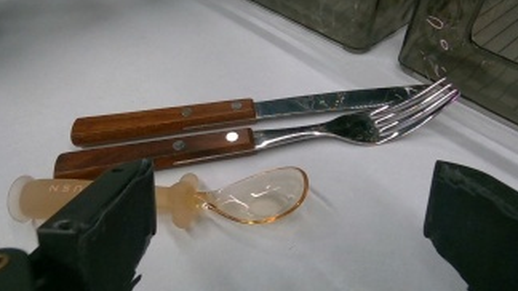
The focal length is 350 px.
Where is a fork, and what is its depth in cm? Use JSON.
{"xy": [365, 128], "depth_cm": 17.9}
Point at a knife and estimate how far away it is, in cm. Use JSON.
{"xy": [157, 122], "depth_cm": 18.1}
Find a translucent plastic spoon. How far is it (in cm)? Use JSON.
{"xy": [256, 200], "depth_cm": 15.6}
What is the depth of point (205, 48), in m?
0.243
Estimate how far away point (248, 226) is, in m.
0.150
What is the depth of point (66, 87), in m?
0.224
